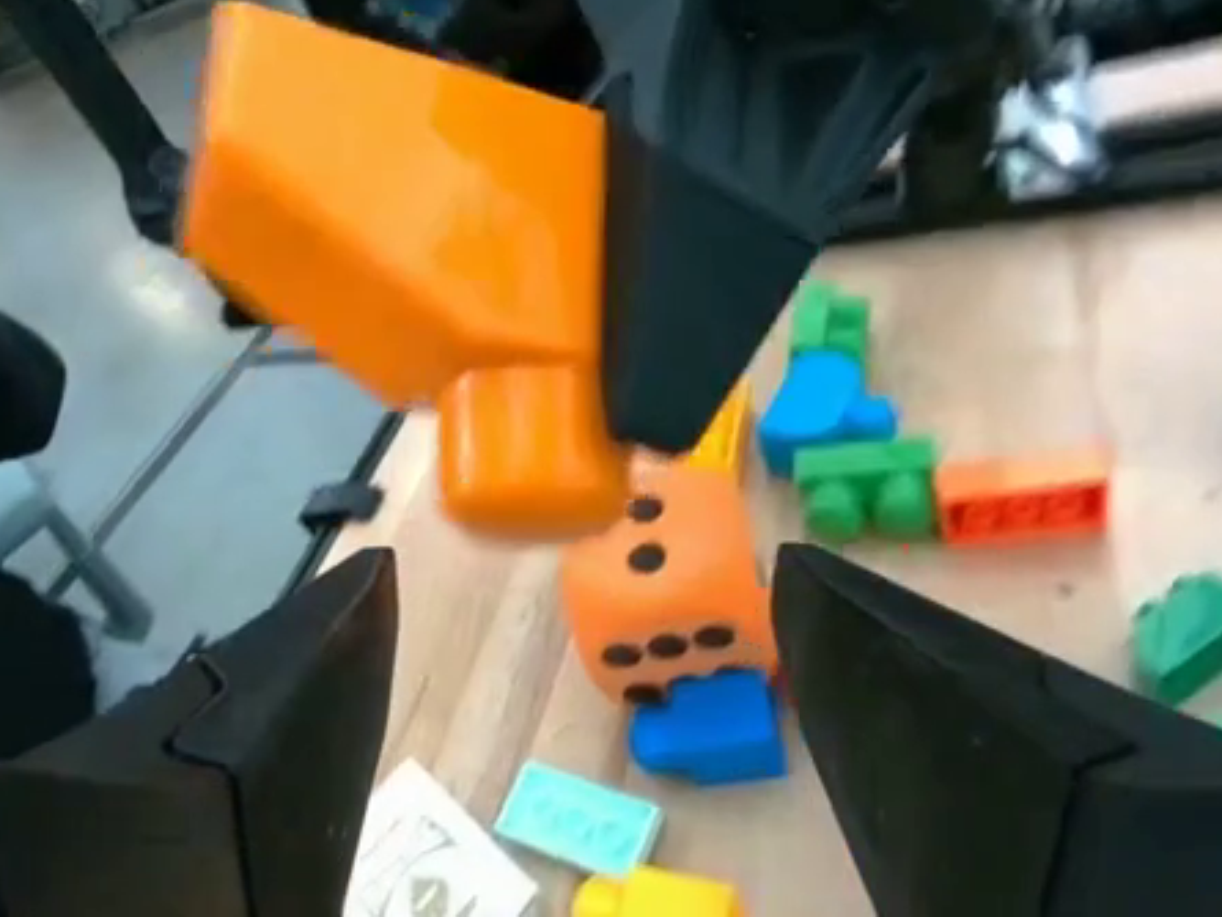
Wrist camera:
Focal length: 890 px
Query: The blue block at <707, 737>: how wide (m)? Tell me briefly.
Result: About 0.041 metres, judging by the image.
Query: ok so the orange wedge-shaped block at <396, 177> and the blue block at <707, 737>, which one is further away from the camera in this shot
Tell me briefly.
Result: My answer is the blue block.
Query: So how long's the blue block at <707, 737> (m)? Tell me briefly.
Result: Roughly 0.060 metres.
